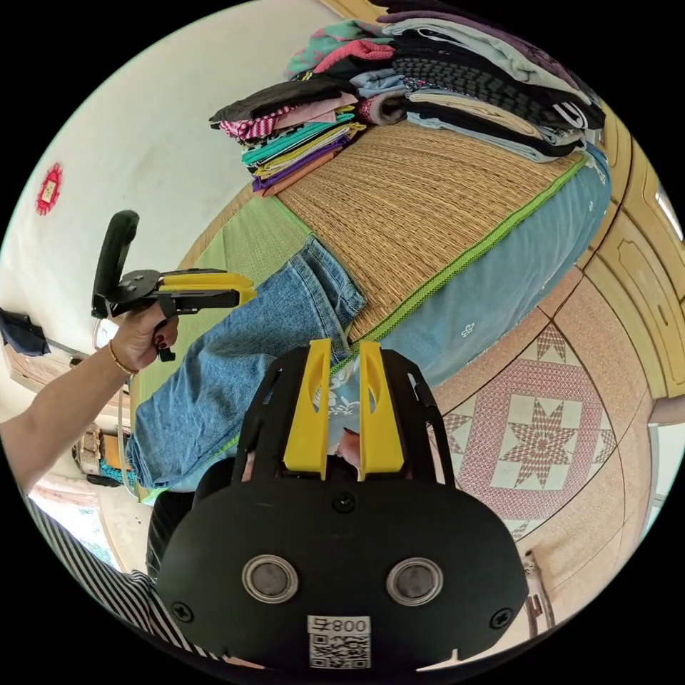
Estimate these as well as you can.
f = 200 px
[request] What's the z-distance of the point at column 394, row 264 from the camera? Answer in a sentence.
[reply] The depth is 21.8 cm.
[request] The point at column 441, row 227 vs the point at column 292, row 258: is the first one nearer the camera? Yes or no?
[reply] yes
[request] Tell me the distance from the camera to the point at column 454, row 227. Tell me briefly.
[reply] Looks like 19.6 cm.
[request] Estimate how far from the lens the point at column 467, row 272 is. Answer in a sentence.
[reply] The point at column 467, row 272 sits about 18.0 cm away.
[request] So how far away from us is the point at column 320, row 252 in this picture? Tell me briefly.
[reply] Depth: 26.8 cm.
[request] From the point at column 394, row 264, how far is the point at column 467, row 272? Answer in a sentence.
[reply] That's roughly 8.3 cm.
